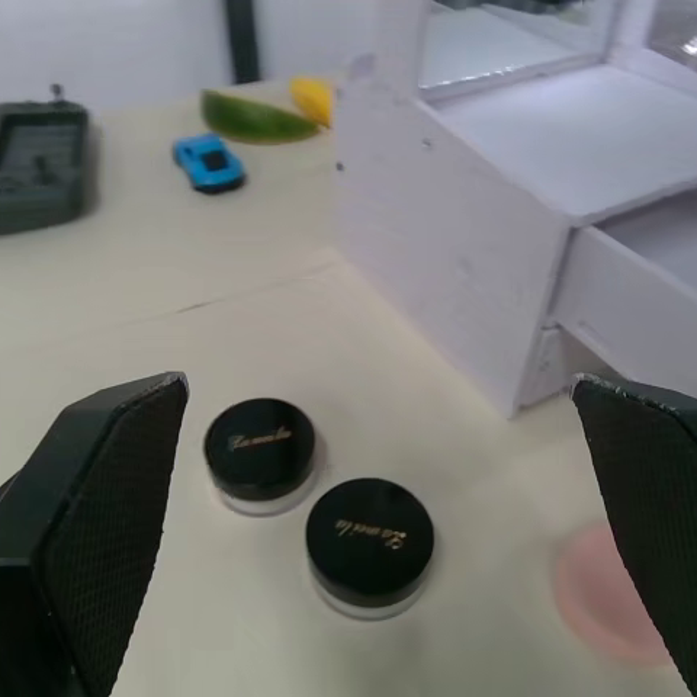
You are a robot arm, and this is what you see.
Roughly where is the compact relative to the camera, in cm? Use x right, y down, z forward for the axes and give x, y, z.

(1.9, 7.7, 23.5)

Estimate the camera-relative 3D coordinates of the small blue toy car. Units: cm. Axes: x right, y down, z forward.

(-9.6, -15.1, 49.3)

